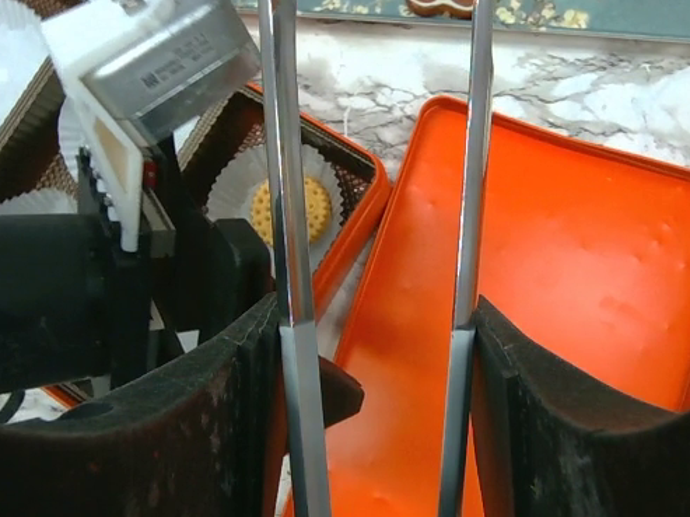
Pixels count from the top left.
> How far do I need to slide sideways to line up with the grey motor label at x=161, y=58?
2.2 in to the left
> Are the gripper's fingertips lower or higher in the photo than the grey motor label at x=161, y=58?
lower
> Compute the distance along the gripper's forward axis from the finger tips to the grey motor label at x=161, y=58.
1.8 in
